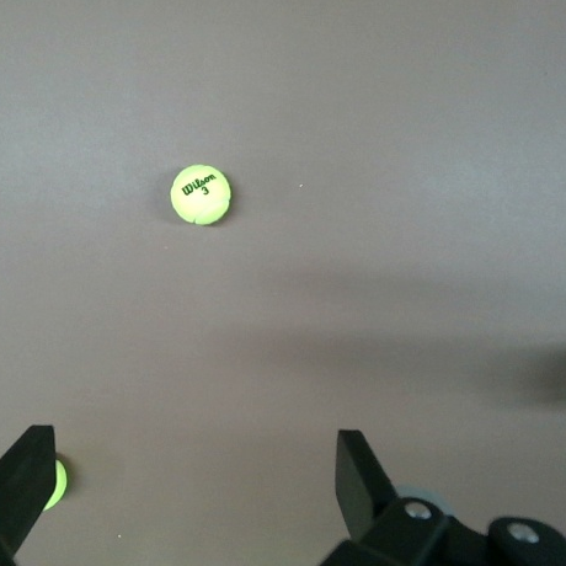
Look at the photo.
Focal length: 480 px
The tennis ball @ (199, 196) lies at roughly 0.527 meters from the camera.
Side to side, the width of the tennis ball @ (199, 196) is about 0.069 meters.
